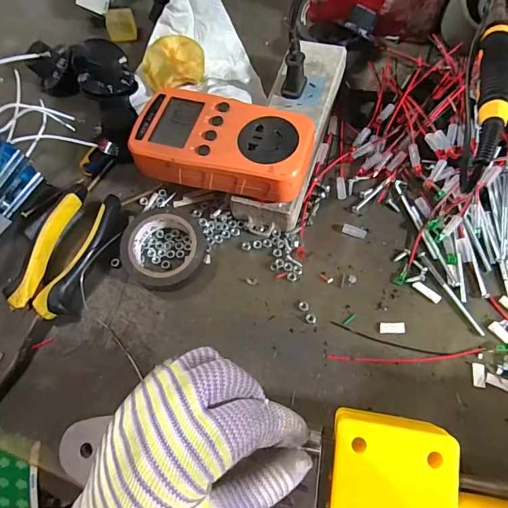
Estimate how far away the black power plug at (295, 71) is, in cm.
31.9
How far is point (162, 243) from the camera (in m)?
0.288
